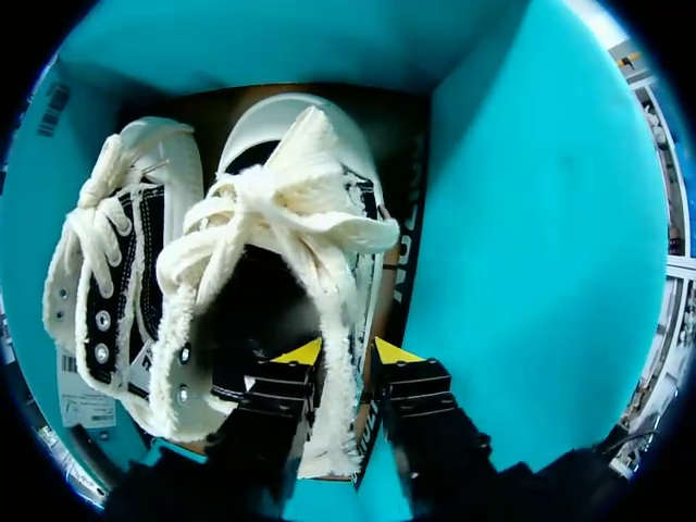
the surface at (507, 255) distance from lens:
70 mm
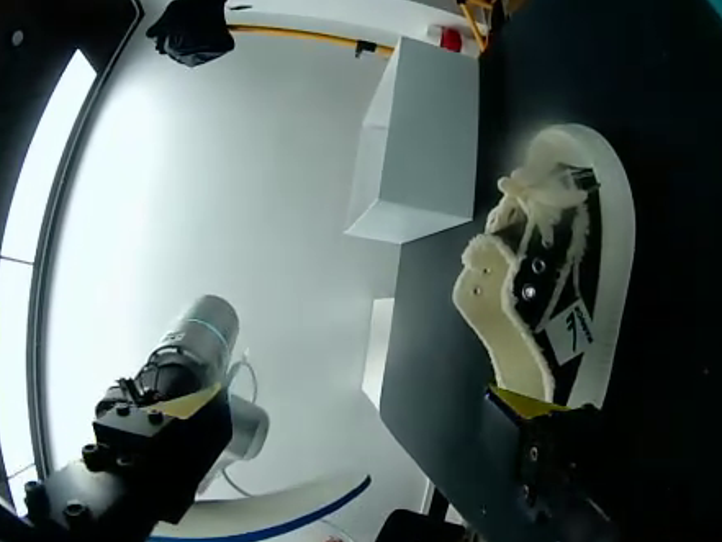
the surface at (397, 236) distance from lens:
715 mm
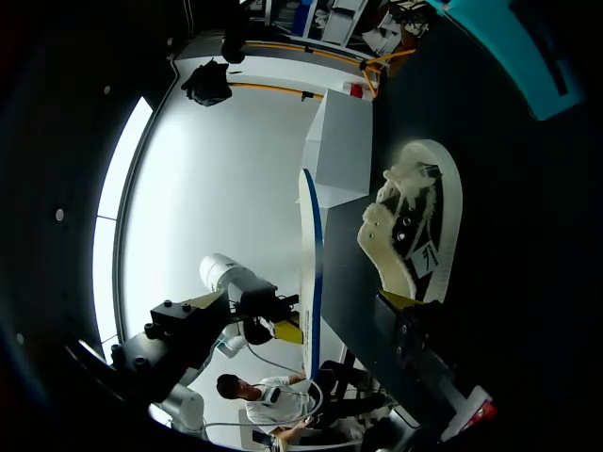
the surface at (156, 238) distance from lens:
1415 mm
